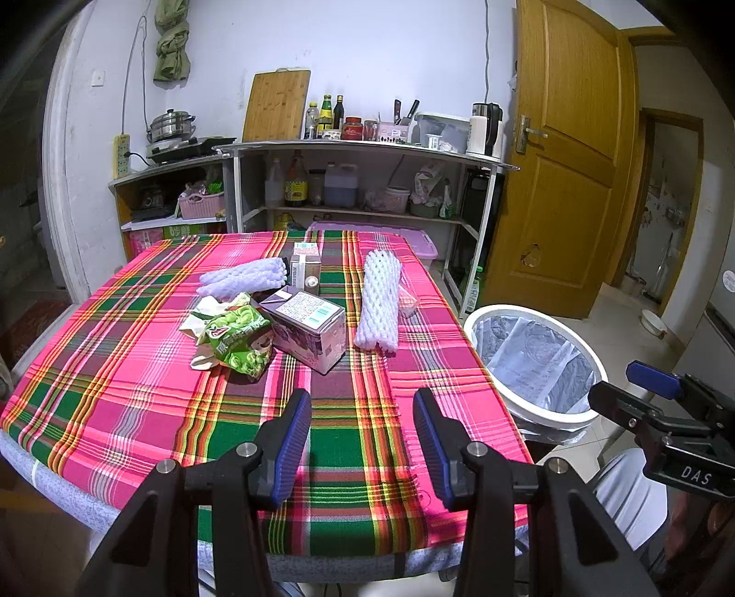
How far back from the lens is the spot at 431,446, in inches? Tell me briefly. -> Looks like 3.4 in.
Depth estimate for the spot at 500,501, please. Give it in inches. Tell me briefly. -> About 2.1 in from the camera.
Work out how far the spot at 181,421 is from the camera's viewpoint. Give it in inches. Tell me briefly. -> Depth: 7.3 in.
Note to self: check how much farther the spot at 324,87 is from the camera than the spot at 541,348. Give it in inches. Tell me briefly. -> by 24.8 in
